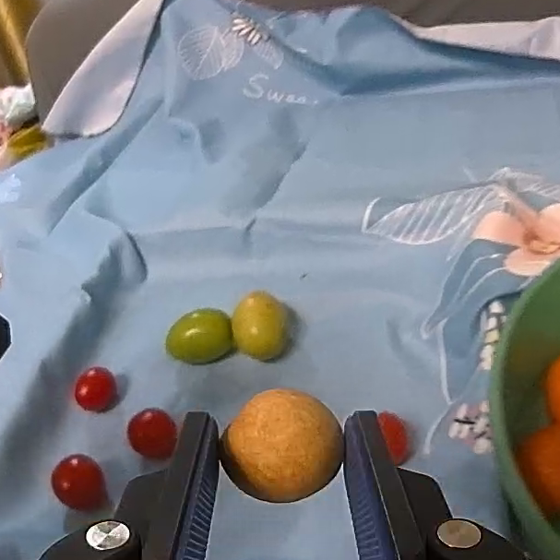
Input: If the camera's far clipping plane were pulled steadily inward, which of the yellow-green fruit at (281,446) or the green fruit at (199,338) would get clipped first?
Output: the green fruit
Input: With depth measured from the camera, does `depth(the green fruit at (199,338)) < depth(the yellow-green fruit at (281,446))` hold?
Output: no
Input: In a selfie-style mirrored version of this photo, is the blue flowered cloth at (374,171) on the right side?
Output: no
